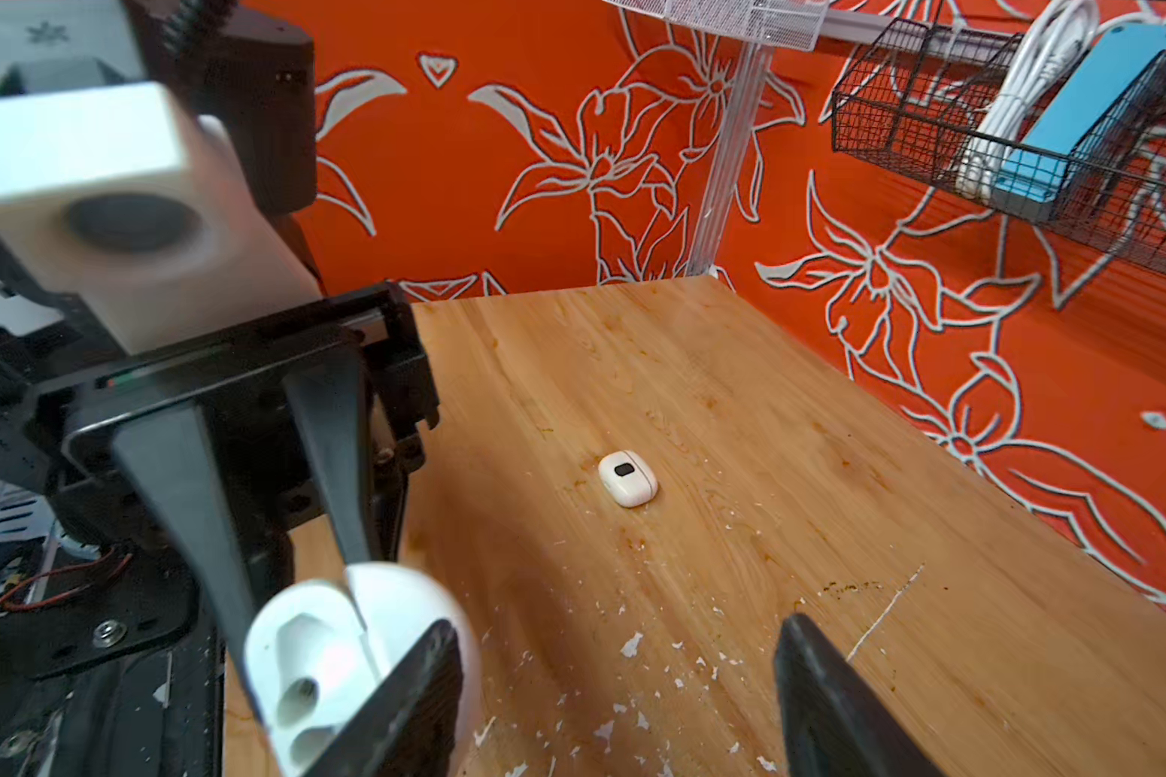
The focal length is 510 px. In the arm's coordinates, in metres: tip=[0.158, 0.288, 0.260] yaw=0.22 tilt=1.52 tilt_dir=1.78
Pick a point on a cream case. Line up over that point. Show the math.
Cream case: pixel (627, 478)
Where the gripper would land: below the image
Error right in the image ≈ 0.046 m
Error up in the image ≈ 0.279 m
Image right, in the arm's axes = (cos(yaw), sin(yaw)) = (cos(0.22), sin(0.22)) = (0.976, 0.218)
Image up, in the arm's axes = (-sin(yaw), cos(yaw)) = (-0.218, 0.976)
Move = error right · image right + error up · image up = 0.046 · (0.976, 0.218) + 0.279 · (-0.218, 0.976) = (-0.016, 0.282) m
Target = tip + move = (0.158, 0.288) + (-0.016, 0.282) = (0.142, 0.570) m
Length of the move = √((-0.016)² + 0.282²) = 0.282 m
Lined up before moving (within 0.02 m)? 0.282 ≥ 0.02, so no
